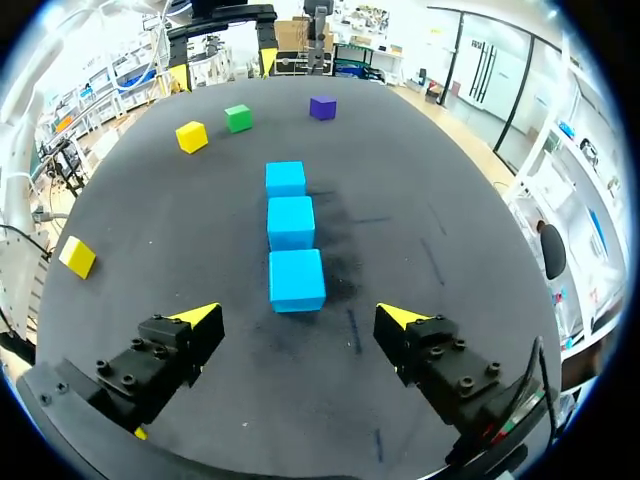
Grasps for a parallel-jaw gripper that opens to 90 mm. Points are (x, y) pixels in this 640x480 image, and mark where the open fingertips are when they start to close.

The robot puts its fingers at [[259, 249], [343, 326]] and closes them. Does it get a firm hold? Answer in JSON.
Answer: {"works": true}

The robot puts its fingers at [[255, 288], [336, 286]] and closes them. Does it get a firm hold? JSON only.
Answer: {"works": true}

